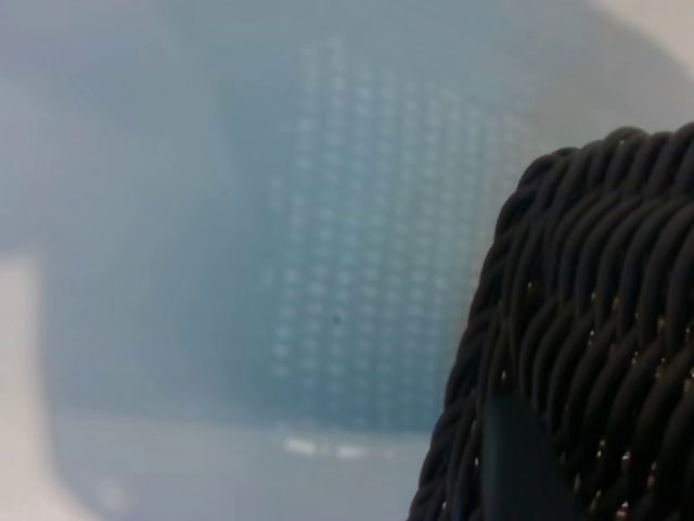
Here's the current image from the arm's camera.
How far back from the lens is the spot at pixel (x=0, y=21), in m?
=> about 0.141 m
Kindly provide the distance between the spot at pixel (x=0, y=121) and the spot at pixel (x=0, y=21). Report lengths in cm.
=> about 2.5 cm
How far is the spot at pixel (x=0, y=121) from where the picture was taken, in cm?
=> about 14.2 cm
